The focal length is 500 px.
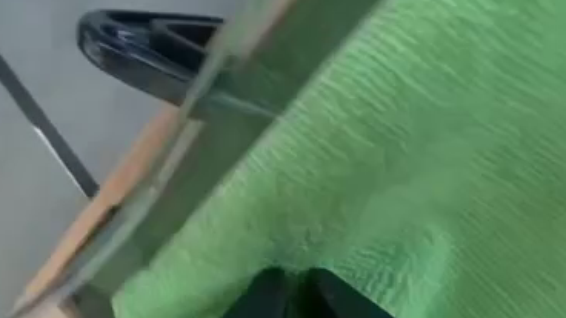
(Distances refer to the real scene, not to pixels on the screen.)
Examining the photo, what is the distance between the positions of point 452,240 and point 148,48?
97 millimetres

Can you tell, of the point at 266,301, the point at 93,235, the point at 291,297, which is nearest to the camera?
the point at 266,301

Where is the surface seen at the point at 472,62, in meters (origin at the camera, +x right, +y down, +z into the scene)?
(0.037, -0.018, 0.101)

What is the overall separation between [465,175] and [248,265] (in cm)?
4.9

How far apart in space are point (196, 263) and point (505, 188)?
2.62 inches

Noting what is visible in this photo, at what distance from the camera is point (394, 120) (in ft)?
0.335

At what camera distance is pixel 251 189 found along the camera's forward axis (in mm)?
101

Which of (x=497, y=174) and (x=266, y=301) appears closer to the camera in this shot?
(x=266, y=301)

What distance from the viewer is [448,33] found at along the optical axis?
0.099 metres

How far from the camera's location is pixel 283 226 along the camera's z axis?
10.4 centimetres

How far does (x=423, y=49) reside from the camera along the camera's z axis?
99 mm

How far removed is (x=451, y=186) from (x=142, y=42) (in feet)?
0.310

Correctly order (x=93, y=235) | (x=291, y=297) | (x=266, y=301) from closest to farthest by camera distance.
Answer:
(x=266, y=301)
(x=291, y=297)
(x=93, y=235)

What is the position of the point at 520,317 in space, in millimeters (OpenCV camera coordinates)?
(51, 34, 107)

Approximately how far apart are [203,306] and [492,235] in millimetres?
64

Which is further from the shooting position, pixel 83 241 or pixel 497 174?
pixel 83 241

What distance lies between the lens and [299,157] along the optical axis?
0.101 m

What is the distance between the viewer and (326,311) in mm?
85

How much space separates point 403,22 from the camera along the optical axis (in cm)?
9.8

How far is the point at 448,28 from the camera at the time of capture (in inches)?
3.89

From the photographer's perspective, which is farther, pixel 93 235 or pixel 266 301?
pixel 93 235

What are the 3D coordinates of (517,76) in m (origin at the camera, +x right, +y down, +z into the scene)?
(0.045, -0.016, 0.101)

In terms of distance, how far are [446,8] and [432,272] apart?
2.14 inches
